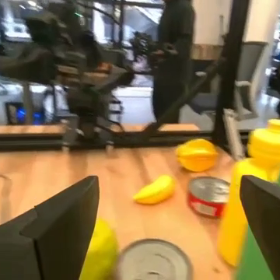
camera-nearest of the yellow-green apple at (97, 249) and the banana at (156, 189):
The yellow-green apple
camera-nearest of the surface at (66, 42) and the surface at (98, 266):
The surface at (98, 266)
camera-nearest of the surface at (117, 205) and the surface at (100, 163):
The surface at (117, 205)
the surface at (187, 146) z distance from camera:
0.553 m
